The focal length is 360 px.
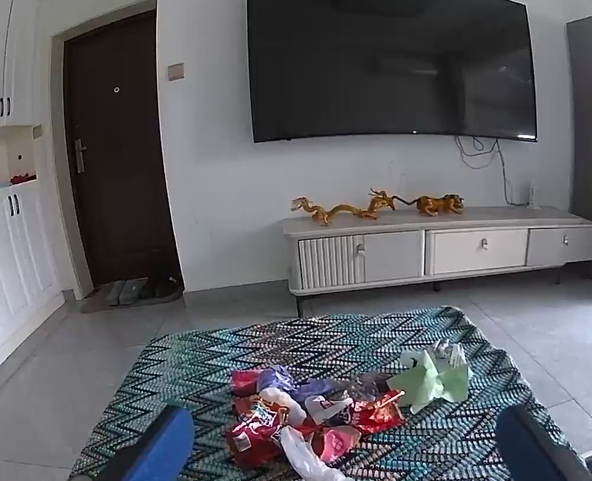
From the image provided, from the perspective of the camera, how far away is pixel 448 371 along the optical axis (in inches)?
15.38

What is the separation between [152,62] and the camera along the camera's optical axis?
217.7 cm

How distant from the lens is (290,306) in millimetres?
1777

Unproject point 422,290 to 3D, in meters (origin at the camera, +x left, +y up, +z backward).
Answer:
(-0.662, -0.254, -1.795)

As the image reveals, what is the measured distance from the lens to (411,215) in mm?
1731

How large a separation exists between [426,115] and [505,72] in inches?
23.04

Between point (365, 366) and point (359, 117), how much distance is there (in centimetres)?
146.8

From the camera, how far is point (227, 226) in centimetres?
186.8

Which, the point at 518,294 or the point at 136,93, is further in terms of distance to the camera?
the point at 136,93

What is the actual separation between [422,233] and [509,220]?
1.668 ft

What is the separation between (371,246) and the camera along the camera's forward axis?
63.42 inches

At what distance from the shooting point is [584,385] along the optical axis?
2.917 ft

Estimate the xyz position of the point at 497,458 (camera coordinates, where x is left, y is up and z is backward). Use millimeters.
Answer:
(-205, -221, -279)

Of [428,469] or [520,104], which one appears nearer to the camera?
[428,469]

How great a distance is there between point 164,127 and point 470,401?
72.05 inches

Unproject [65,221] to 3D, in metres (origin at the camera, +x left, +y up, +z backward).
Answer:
(1.698, 0.207, -2.271)

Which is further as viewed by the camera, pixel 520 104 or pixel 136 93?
pixel 136 93

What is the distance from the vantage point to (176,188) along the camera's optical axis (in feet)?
5.983

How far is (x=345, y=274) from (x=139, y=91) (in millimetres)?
1918

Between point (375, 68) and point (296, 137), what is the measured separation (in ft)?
1.745

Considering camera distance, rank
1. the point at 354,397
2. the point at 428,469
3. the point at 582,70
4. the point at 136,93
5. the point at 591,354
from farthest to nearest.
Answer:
the point at 136,93, the point at 582,70, the point at 591,354, the point at 354,397, the point at 428,469

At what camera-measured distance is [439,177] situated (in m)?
1.839

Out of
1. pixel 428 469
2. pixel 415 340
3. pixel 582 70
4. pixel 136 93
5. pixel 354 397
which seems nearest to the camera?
pixel 428 469
